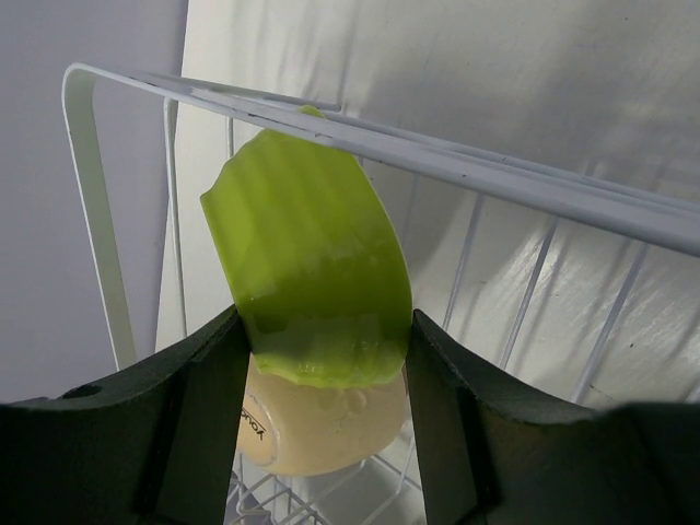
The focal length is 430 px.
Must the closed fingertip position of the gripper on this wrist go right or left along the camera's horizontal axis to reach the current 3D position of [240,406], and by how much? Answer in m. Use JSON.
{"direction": "left", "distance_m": 0.026}

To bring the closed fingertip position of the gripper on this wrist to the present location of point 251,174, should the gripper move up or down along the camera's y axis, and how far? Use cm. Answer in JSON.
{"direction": "up", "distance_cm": 4.5}

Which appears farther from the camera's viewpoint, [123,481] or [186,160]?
[186,160]

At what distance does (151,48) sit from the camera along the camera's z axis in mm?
275

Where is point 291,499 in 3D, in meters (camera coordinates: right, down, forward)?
(-0.052, 0.214, 0.389)

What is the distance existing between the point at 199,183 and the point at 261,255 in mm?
230

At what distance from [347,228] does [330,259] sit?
10 mm

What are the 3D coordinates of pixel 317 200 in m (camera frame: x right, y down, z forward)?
(-0.009, -0.019, 0.124)

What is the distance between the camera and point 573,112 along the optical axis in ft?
0.513

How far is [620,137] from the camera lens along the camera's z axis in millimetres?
150

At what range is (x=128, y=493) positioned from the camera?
0.217ft

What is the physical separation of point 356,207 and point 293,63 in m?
0.144

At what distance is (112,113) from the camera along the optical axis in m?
0.282

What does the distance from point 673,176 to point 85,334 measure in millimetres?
441

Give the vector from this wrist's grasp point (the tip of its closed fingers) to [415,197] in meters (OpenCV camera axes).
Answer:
(0.039, -0.051, 0.061)

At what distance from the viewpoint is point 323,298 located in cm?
12.1

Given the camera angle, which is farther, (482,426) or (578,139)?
(578,139)

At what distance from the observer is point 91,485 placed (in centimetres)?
5.8

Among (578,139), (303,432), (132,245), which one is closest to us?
(578,139)

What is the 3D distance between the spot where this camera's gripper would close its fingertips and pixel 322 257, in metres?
0.035

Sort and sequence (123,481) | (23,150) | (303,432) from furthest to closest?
(23,150), (303,432), (123,481)

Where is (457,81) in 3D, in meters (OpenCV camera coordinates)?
(0.046, -0.077, 0.179)

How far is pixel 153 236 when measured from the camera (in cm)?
38.1

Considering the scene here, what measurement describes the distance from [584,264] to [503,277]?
1.36 inches

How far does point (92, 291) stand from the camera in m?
0.365

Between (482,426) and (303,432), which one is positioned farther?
(303,432)

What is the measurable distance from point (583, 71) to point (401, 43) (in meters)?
0.077
